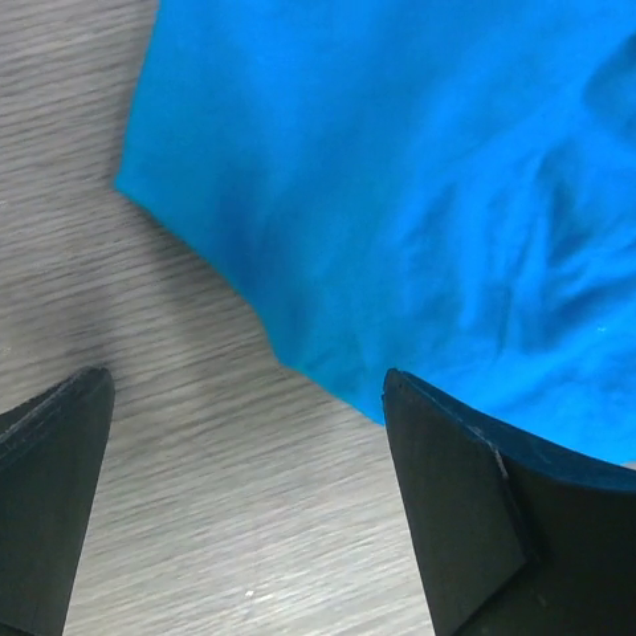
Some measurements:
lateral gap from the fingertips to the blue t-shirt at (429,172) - 2.1 inches right.
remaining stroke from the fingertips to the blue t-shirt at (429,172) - 1.9 inches.
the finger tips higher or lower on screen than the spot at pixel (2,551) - Higher.
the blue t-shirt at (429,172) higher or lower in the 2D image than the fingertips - Higher.
